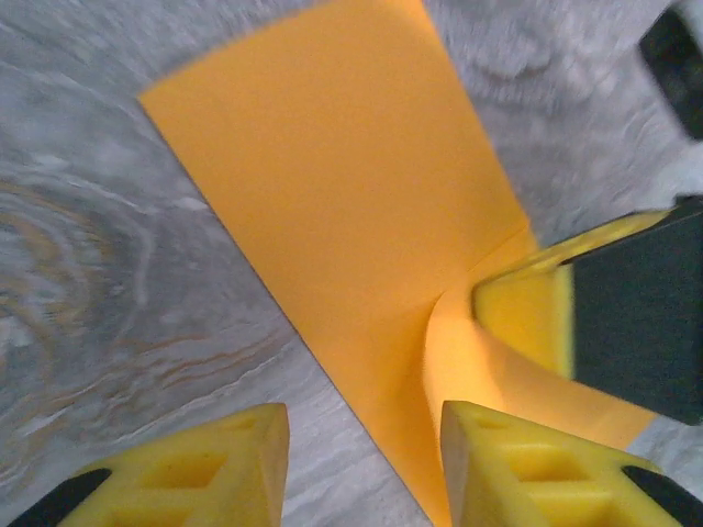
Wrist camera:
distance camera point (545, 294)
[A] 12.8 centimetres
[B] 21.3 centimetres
[A]
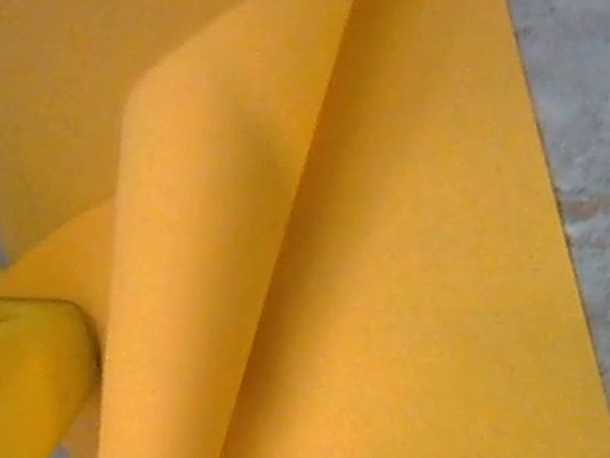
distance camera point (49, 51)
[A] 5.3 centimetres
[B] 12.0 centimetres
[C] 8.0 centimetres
[B]
